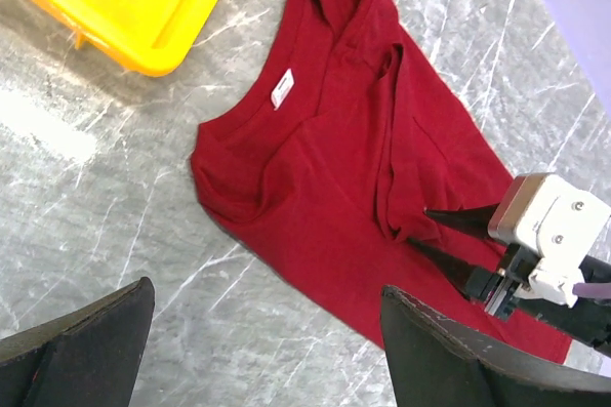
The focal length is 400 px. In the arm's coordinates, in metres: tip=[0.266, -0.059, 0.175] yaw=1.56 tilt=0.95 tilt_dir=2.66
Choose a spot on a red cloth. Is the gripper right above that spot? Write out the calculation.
Red cloth: at (322, 180)
Going straight down, the gripper lands at: (150, 254)
Gap right in the picture ~ 0.144 m
Gap up in the picture ~ 0.060 m
Picture right, in the arm's axes = (cos(yaw), sin(yaw)) = (cos(1.56), sin(1.56)) = (0.011, 1.000)
Picture up, in the arm's axes = (-sin(yaw), cos(yaw)) = (-1.000, 0.011)
Move = gap right * picture right + gap up * picture up = 0.144 * (0.011, 1.000) + 0.060 * (-1.000, 0.011) = (-0.058, 0.145) m
New position = tip + move = (0.266, -0.059) + (-0.058, 0.145) = (0.208, 0.086) m
Distance to move = sqrt((-0.058)**2 + 0.145**2) = 0.156 m
Lined up (within 0.02 m)? 0.156 >= 0.02, so no
